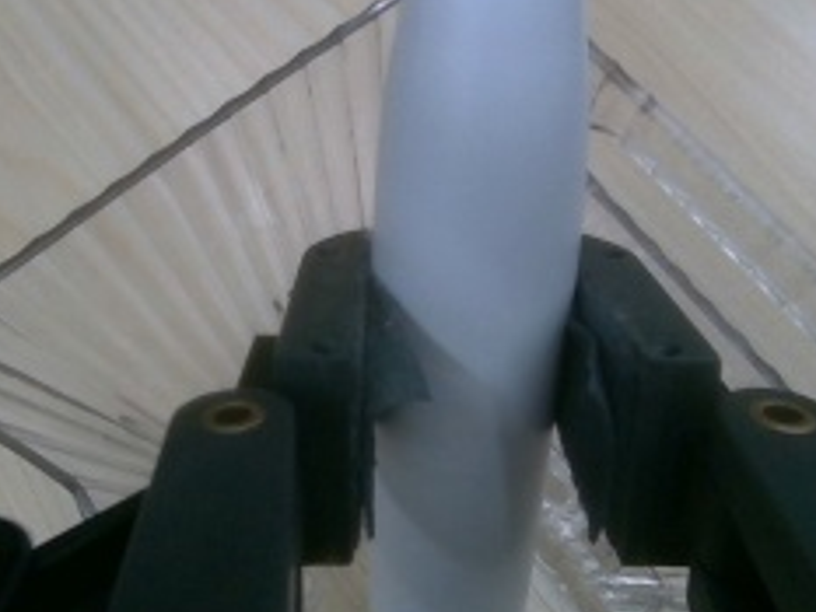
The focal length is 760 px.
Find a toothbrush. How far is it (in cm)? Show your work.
Pixel: (481, 162)
Endpoints: (372, 233), (575, 248)
Span in the image = sqrt((575 - 372)**2 + (248 - 233)**2) = 204 px
Real span ~ 2.3 cm
Depth = focal length * real span / span in the image = 760 * 2.3 / 204 = 8.6 cm
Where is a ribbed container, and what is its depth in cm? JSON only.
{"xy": [106, 326], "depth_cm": 20.4}
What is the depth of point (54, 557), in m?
0.063
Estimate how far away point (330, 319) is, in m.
0.079
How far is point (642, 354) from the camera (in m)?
0.073
